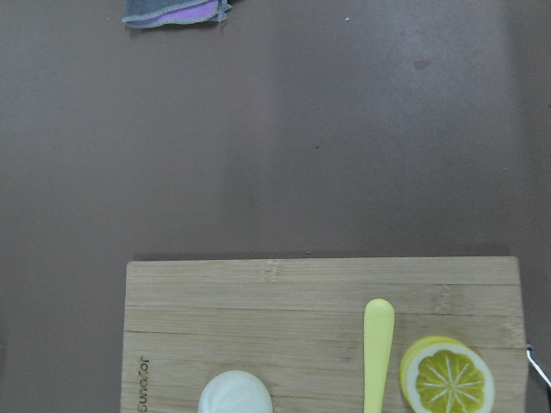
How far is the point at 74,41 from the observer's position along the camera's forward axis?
44.9 cm

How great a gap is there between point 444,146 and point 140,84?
0.305 meters

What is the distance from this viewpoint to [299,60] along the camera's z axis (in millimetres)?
374

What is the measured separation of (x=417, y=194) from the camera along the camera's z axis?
330 mm

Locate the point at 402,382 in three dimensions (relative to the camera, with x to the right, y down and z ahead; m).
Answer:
(0.091, 0.128, 0.287)

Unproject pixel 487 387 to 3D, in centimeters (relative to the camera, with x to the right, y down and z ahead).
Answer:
(14.3, 12.4, 26.8)

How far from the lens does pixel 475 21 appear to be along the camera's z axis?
33.6 cm

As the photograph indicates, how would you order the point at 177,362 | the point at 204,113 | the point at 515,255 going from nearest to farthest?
the point at 515,255 → the point at 177,362 → the point at 204,113

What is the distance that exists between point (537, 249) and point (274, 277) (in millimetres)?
205

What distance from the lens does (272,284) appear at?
0.336 m

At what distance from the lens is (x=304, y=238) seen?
34.9 centimetres

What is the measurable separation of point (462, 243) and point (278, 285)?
15.2 cm

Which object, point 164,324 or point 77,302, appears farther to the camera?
point 77,302

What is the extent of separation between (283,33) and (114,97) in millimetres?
192

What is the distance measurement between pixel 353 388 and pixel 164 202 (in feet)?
0.782

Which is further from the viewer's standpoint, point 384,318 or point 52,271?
point 52,271

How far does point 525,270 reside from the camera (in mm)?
301

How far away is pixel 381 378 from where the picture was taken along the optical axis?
0.296 meters

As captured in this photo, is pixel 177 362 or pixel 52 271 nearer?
pixel 177 362

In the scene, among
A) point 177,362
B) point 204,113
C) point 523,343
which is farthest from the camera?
point 204,113

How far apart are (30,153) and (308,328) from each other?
1.185ft

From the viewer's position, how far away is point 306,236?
0.349 meters

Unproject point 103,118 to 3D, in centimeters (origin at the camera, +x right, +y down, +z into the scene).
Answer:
(-18.4, -9.3, 42.4)
